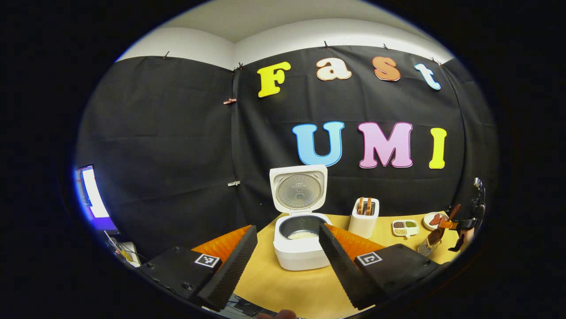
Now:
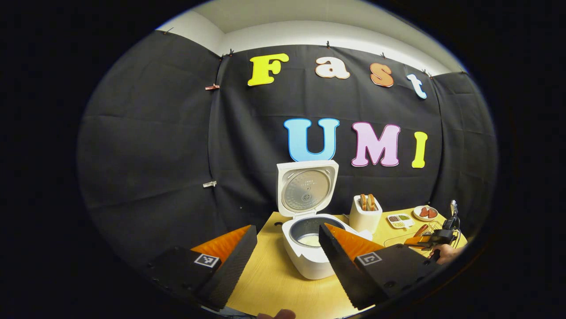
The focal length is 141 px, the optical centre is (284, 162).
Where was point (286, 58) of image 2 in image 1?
[288, 66]
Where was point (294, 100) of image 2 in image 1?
[300, 107]
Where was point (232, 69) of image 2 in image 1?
[244, 82]
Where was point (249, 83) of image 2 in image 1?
[259, 95]
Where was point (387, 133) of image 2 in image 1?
[397, 132]
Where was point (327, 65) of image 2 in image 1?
[327, 67]
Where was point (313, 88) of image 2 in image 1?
[316, 92]
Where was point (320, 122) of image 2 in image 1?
[325, 126]
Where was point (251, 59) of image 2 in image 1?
[258, 71]
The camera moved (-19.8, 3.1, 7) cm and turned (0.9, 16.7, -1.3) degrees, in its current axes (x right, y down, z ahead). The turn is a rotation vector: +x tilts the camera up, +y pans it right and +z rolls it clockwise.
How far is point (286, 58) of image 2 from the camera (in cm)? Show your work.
Match in image 1: (288, 66)
Lens distortion: too large to triangulate
Depth by eye ≈ 73.3 cm
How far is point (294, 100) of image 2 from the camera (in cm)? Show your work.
Match in image 1: (300, 107)
Lens distortion: too large to triangulate
Depth by eye ≈ 78.0 cm
